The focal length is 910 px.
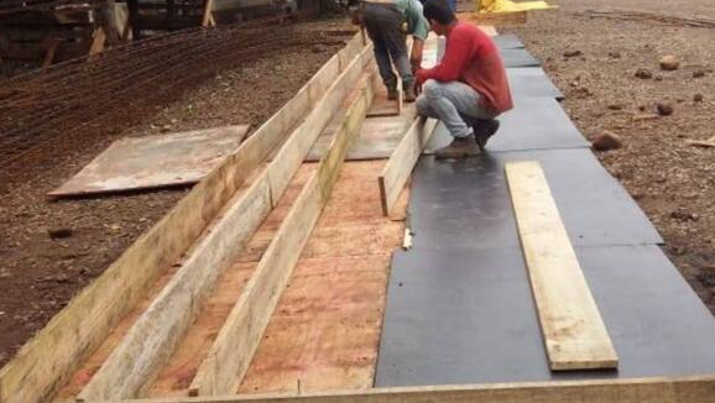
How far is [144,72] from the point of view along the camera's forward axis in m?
10.9

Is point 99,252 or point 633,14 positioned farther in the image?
point 633,14

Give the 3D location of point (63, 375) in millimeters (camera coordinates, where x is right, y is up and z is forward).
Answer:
(-1030, -614, 3331)

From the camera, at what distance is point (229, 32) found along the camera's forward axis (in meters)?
14.2

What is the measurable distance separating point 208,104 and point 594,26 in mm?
9382

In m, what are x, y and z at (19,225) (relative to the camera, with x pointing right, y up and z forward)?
(-2.12, -0.15, 5.97)

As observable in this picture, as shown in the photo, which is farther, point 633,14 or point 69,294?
point 633,14

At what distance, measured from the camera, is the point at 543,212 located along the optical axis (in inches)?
192

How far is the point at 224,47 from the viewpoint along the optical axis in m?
13.2

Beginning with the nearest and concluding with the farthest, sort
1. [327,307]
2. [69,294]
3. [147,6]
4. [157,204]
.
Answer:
[327,307] < [69,294] < [157,204] < [147,6]

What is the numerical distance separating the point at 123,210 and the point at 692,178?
3.72m

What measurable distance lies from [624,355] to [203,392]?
1460 millimetres

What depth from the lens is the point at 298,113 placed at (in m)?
7.87

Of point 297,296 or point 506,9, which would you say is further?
point 506,9

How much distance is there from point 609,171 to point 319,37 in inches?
432

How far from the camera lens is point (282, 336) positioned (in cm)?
368

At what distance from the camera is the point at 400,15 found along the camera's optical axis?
25.4ft

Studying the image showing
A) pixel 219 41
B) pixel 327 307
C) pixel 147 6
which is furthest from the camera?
pixel 147 6

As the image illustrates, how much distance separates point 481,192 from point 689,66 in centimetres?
648

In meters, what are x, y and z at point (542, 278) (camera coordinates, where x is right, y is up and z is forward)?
(0.81, -0.34, 3.92)

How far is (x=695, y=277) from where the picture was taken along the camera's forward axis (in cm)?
409

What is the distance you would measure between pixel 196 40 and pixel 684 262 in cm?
978

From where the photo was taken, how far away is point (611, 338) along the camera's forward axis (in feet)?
10.9
